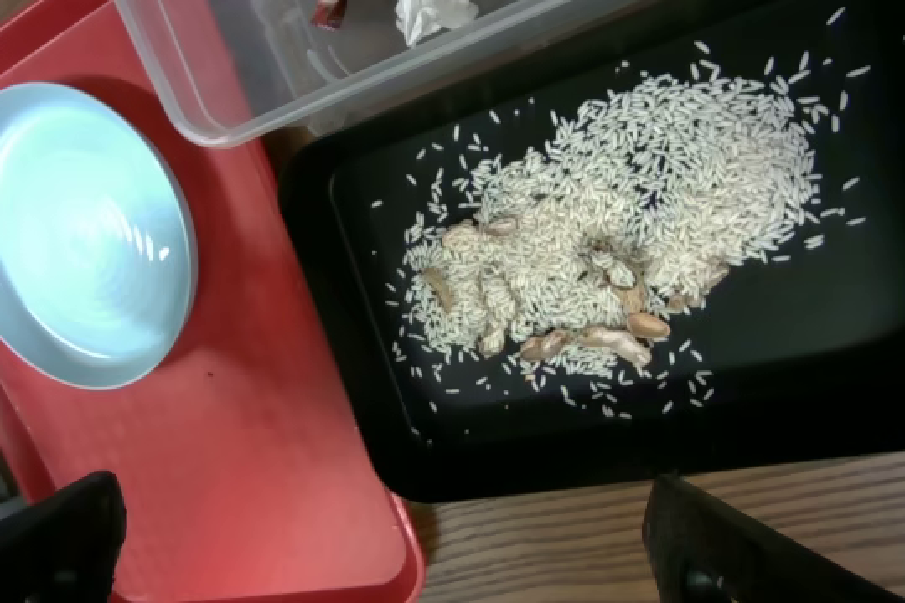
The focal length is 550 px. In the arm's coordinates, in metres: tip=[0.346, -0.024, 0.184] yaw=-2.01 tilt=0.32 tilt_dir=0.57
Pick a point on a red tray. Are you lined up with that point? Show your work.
Red tray: pixel (267, 520)
Going straight down, the gripper lands at: (488, 276)
Gap right in the image ~ -0.138 m
Gap up in the image ~ -0.176 m
Image right, in the arm's axes = (cos(yaw), sin(yaw)) = (cos(-2.01), sin(-2.01)) = (-0.425, -0.905)
Image up, in the arm's axes = (-sin(yaw), cos(yaw)) = (0.905, -0.425)
Move = gap right * image right + gap up * image up = -0.138 * (-0.425, -0.905) + (-0.176) * (0.905, -0.425) = (-0.101, 0.200) m
New position = tip + move = (0.346, -0.024) + (-0.101, 0.200) = (0.245, 0.176) m
Distance to move = sqrt((-0.101)**2 + 0.200**2) = 0.224 m
Lined up (within 0.02 m)? 0.224 >= 0.02, so no
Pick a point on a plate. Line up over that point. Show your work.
Plate: pixel (71, 228)
Going straight down, the gripper lands at: (488, 276)
Gap right in the image ~ -0.261 m
Gap up in the image ~ 0.014 m
Image right, in the arm's axes = (cos(yaw), sin(yaw)) = (cos(-2.01), sin(-2.01)) = (-0.425, -0.905)
Image up, in the arm's axes = (-sin(yaw), cos(yaw)) = (0.905, -0.425)
Move = gap right * image right + gap up * image up = -0.261 * (-0.425, -0.905) + 0.014 * (0.905, -0.425) = (0.124, 0.230) m
New position = tip + move = (0.346, -0.024) + (0.124, 0.230) = (0.470, 0.206) m
Distance to move = sqrt(0.124**2 + 0.230**2) = 0.261 m
Already lined up (within 0.02 m)? 0.261 >= 0.02, so no
